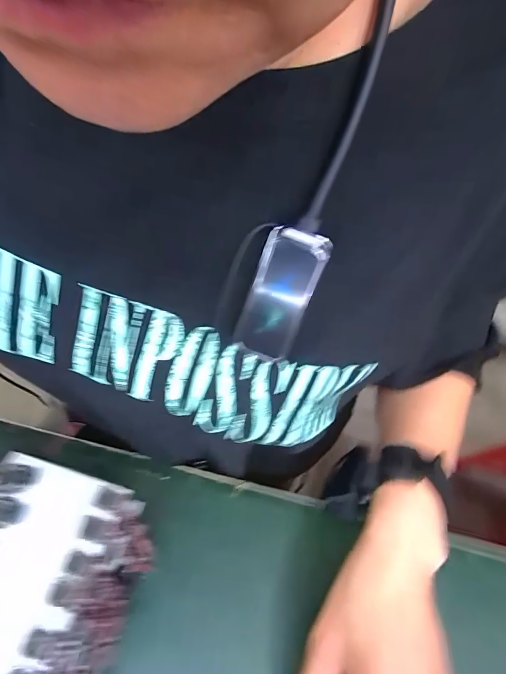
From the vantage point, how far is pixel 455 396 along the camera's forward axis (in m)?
0.31

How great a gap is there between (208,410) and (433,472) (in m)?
0.18

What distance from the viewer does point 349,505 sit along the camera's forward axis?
288 millimetres

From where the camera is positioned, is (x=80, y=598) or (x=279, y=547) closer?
(x=80, y=598)

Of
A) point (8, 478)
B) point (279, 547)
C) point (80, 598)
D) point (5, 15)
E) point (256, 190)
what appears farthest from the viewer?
point (279, 547)

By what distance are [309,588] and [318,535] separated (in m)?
0.04

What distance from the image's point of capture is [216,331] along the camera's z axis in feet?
0.62

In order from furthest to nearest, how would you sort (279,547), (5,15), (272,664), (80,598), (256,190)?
(279,547), (272,664), (80,598), (256,190), (5,15)

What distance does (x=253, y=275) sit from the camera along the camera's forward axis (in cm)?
16.8

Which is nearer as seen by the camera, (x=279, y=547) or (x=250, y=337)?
(x=250, y=337)

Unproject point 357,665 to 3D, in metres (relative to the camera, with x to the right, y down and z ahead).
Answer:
(0.058, 0.183, 0.198)

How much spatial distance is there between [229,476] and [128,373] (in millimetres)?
164

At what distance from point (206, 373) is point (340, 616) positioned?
173 millimetres

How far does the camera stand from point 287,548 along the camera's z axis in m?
0.31

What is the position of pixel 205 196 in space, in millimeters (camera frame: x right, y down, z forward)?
(-22, -64, 162)

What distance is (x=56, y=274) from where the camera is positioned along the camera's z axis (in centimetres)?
18.3

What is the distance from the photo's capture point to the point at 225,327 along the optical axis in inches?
7.27

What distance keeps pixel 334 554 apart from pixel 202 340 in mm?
215

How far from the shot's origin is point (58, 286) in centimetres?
18.6

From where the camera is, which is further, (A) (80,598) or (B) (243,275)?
(A) (80,598)

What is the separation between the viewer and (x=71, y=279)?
0.18m

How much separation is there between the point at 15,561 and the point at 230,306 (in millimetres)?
189

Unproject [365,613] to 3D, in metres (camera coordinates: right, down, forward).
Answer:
(0.067, 0.165, 0.212)
